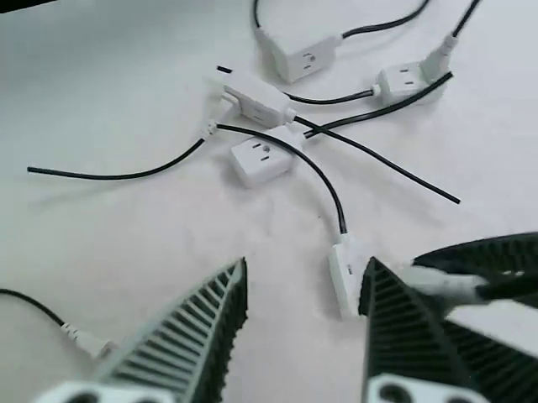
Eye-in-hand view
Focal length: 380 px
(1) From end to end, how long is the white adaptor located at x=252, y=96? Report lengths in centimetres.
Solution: 5.9 centimetres.
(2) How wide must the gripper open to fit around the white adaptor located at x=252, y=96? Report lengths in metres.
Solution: 0.030 metres.
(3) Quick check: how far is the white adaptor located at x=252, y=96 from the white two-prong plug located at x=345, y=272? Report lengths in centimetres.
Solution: 14.5 centimetres.
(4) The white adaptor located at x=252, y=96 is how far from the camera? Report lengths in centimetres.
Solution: 28.4 centimetres.
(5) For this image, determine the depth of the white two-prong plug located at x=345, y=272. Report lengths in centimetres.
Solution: 25.4 centimetres.
